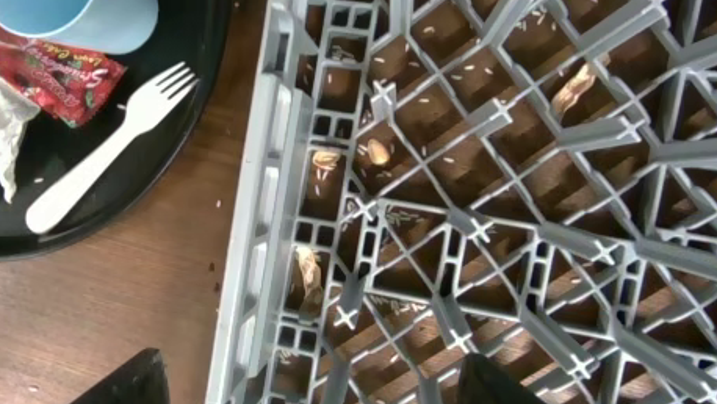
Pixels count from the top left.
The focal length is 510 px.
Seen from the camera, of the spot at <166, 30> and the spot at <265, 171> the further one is the spot at <166, 30>.
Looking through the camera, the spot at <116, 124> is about 33 cm away.
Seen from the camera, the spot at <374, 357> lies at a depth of 33 cm.
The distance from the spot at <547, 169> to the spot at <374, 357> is 16 cm.
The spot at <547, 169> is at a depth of 32 cm.
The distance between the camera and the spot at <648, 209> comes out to 30 cm.
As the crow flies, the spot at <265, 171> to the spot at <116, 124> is 16 cm.
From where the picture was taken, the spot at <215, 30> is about 32 cm away.
